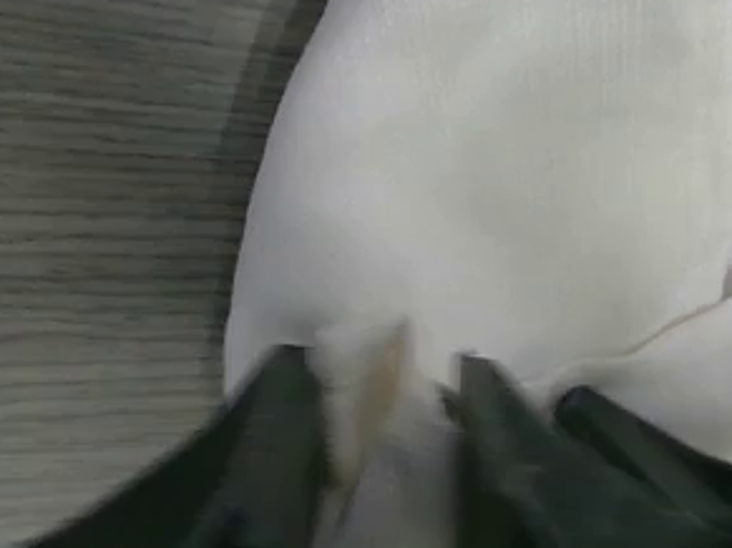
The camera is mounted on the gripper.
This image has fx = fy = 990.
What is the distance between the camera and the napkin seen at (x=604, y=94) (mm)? 172
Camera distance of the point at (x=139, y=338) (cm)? 16.0
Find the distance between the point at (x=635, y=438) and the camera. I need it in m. 0.174
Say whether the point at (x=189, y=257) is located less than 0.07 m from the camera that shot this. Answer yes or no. no
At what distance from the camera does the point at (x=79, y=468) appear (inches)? 6.5
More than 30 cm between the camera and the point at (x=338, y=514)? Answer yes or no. no
